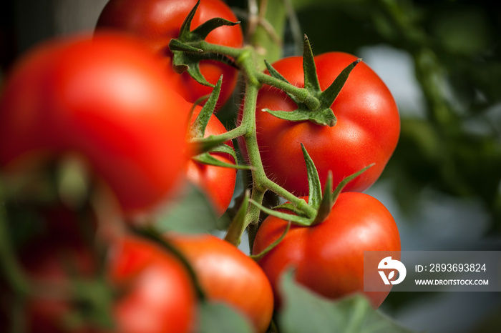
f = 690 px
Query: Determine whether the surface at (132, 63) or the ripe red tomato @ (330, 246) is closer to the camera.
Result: It looks like the surface at (132, 63) is nearer.
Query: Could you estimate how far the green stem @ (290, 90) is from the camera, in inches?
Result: 14.4 inches from the camera.
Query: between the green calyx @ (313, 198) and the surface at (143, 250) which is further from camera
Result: That would be the green calyx @ (313, 198).
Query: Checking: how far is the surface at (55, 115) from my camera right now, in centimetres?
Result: It's 21.5 centimetres away.
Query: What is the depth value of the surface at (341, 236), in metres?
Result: 0.326 metres from the camera.
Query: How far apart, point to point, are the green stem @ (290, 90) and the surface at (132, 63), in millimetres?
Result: Just about 155 millimetres.
